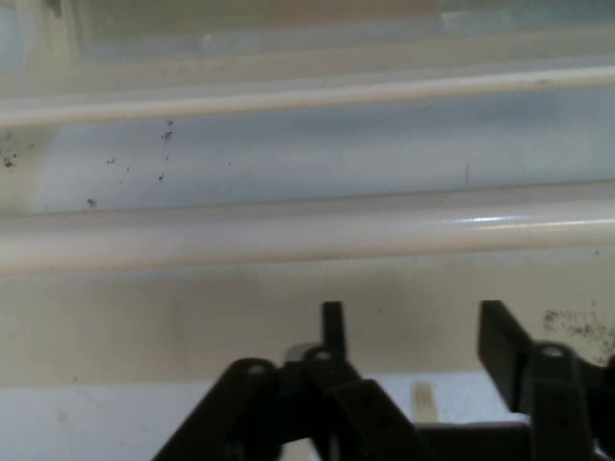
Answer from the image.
Operator: Depth of the bar at column 308, row 236 from the viewer? In metres, please. No need to be exact.
Robot: 0.18 m
Operator: Tell me whether pixel column 270, row 329 is closer to the camera than pixel column 424, row 248.
Robot: no
